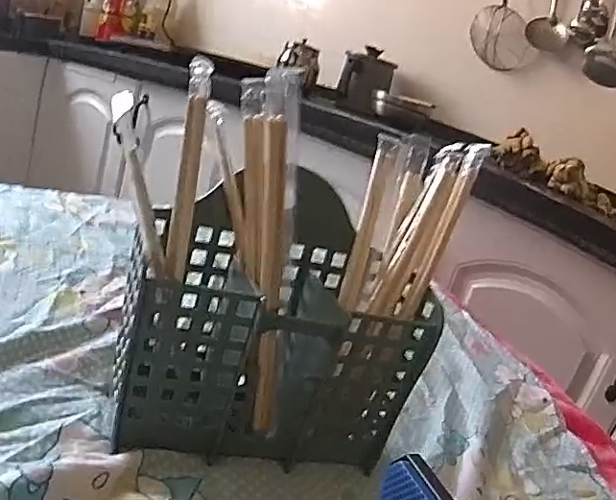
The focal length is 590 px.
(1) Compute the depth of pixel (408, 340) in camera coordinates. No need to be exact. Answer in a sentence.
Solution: The estimated depth of pixel (408, 340) from the camera is 13 inches.
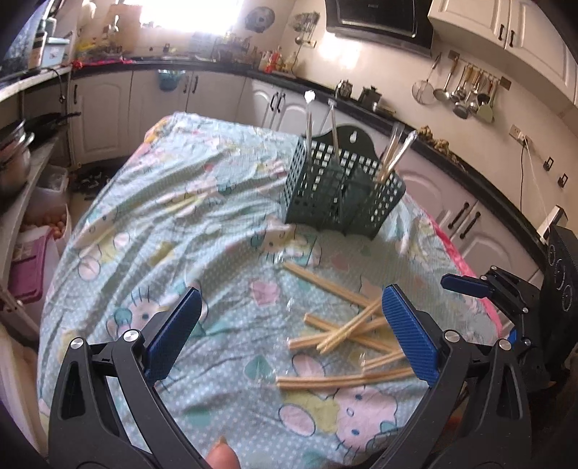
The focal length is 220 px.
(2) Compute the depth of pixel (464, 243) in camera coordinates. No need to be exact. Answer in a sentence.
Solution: The estimated depth of pixel (464, 243) from the camera is 26 inches.
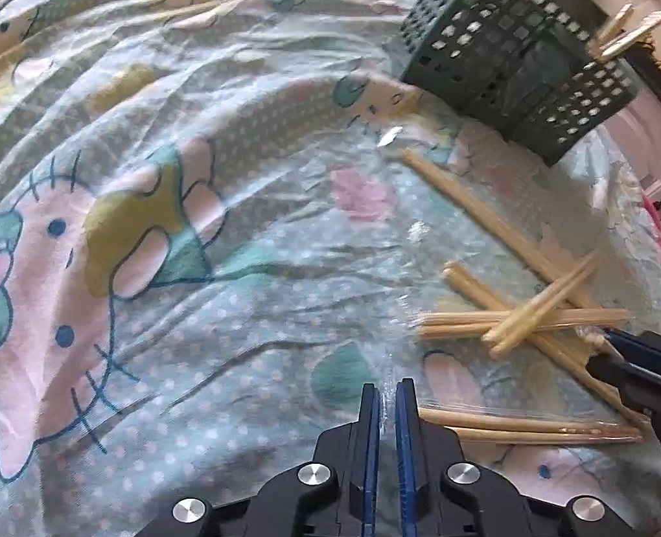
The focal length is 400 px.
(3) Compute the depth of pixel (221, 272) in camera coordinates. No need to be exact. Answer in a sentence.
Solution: The estimated depth of pixel (221, 272) from the camera is 5 inches.
